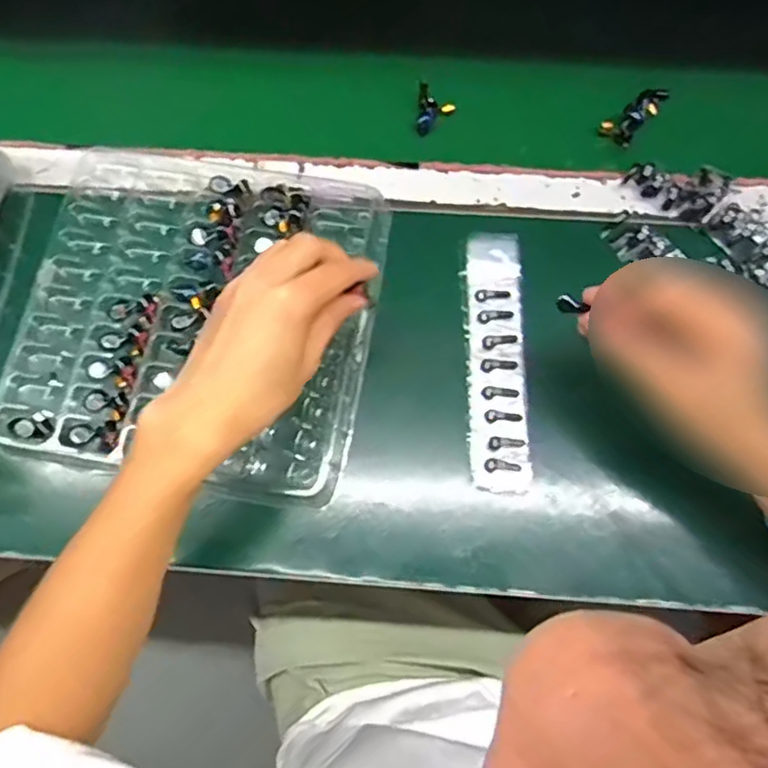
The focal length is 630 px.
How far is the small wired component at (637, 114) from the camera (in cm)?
53.8
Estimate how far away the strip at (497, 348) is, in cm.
48.2
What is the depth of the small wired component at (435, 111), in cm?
54.6
